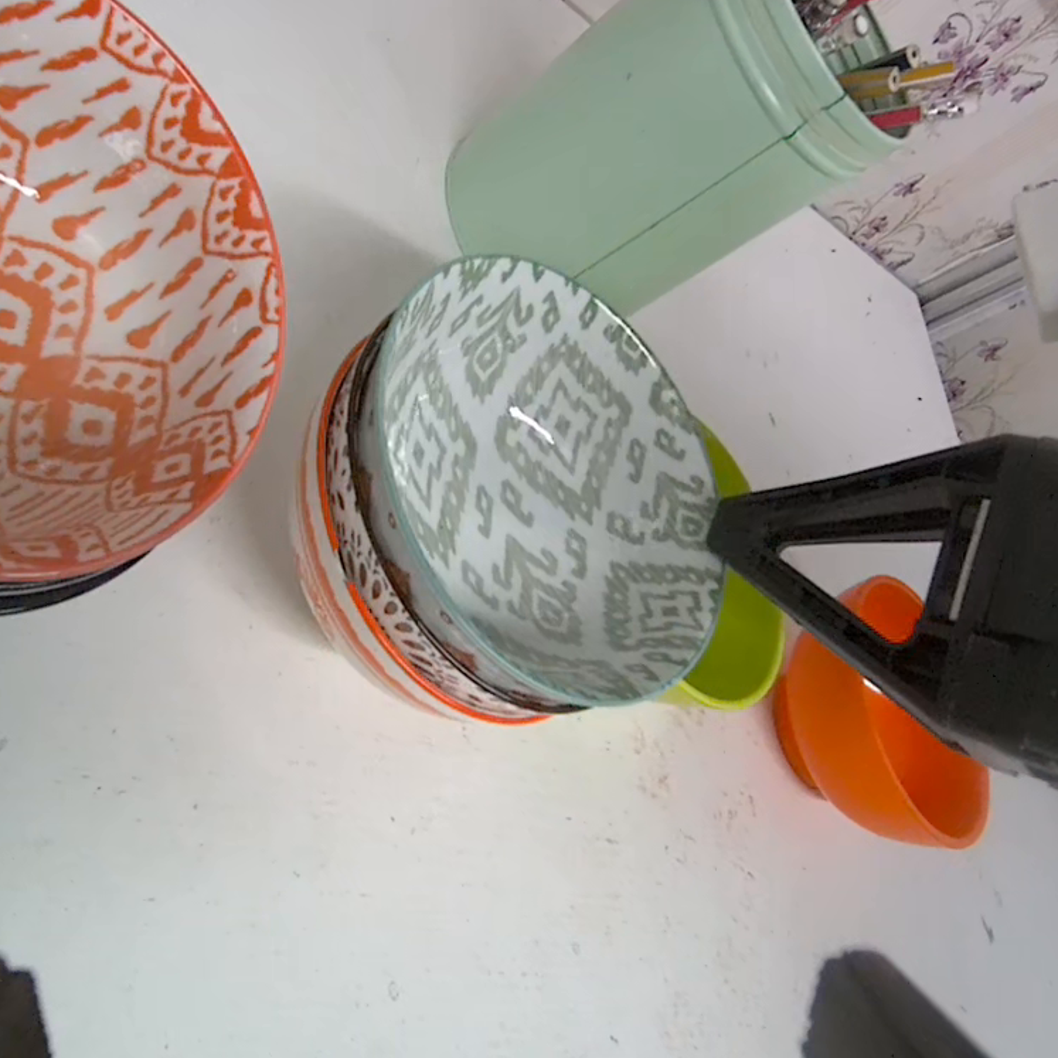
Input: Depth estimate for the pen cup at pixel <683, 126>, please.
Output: about 33.6 centimeters
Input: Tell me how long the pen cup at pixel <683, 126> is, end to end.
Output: about 15.2 centimeters
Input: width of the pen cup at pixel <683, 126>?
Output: about 9.5 centimeters
